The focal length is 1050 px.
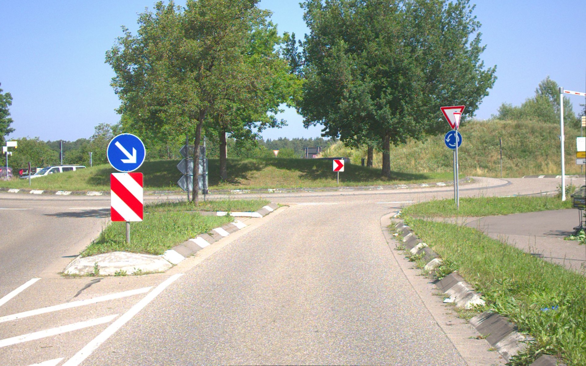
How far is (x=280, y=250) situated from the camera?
18099 mm

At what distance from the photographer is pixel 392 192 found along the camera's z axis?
42.8m

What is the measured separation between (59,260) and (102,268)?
2.99 meters

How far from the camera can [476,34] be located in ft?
153

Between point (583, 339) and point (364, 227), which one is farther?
point (364, 227)

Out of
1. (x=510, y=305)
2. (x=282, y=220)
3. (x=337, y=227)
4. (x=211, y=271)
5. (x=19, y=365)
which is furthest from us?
(x=282, y=220)

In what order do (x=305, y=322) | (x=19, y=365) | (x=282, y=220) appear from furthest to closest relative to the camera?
(x=282, y=220) > (x=305, y=322) > (x=19, y=365)

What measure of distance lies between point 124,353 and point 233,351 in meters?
0.88

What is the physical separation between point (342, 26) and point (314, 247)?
3107 cm

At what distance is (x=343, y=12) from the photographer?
49.8 metres

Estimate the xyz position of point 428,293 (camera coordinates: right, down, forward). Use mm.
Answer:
(1627, 1345, 12360)

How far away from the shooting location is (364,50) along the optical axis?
4996 cm

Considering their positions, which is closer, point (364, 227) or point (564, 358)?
point (564, 358)

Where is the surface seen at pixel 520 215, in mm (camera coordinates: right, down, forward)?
(6630, 1047, 30219)

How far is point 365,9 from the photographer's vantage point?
48469mm

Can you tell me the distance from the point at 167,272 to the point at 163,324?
15.1 feet

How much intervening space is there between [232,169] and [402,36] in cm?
1141

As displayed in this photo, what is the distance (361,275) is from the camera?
1427cm

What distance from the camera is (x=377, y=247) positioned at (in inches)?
745

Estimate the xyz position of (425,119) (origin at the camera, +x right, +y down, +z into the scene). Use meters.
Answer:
(6.14, -2.71, 47.69)

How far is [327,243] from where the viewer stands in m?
19.6

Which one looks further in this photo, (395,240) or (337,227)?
(337,227)

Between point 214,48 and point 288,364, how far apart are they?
2334 centimetres
